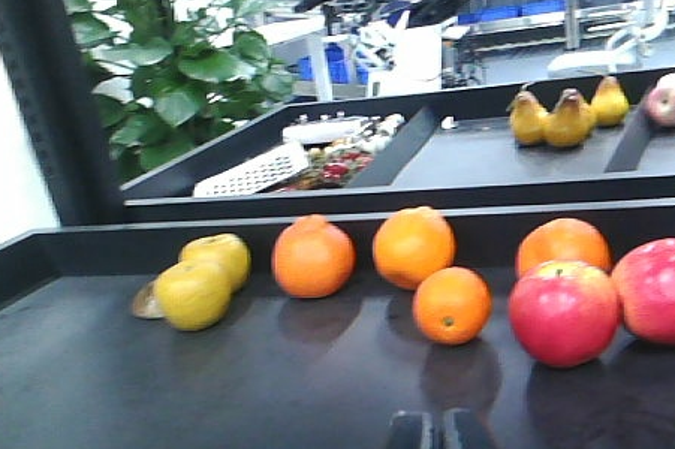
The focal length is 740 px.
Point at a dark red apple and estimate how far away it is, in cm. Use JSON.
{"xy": [562, 304], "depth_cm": 62.0}
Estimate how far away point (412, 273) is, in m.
0.83
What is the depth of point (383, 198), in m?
1.01
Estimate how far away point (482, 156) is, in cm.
136.9
